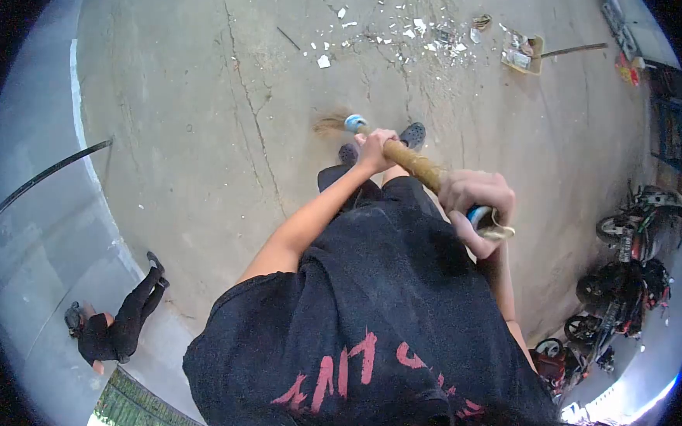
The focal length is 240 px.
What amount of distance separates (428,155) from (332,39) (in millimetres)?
759

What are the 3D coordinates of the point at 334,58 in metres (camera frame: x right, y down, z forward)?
(-0.034, -0.746, 0.973)

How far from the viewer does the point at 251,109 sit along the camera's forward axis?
1.124 metres

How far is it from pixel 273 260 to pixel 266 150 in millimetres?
1042

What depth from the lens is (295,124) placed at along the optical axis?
3.722ft

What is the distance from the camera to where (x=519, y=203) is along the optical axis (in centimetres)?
121.9

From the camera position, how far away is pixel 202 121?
1174 mm

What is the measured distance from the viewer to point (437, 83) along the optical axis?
0.980 metres

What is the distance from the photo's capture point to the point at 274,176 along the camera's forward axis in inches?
49.91

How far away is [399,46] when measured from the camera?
918 mm

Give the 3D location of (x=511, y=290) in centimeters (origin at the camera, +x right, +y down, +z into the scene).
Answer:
(24.2, 10.9, 26.3)

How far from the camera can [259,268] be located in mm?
291

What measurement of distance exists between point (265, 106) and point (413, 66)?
2.531 feet

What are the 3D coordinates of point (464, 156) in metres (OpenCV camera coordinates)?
(0.649, -0.300, 1.120)

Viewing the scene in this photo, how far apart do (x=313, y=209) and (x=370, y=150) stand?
0.169 meters

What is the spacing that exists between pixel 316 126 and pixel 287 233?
932 millimetres

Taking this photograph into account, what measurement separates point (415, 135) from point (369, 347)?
3.584 ft

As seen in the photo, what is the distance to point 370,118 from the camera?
3.628 feet
